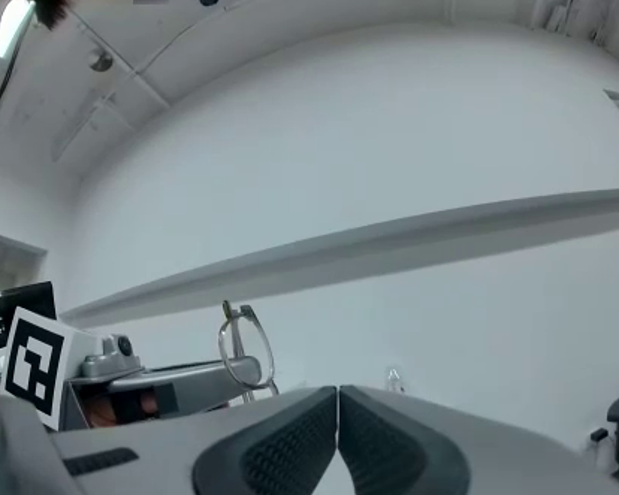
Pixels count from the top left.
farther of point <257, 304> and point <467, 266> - Point <257, 304>
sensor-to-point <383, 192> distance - 81.8 centimeters
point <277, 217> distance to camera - 92.9 centimeters
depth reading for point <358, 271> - 90.4 centimeters
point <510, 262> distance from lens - 70.9 centimeters
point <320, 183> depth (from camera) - 91.7 centimeters
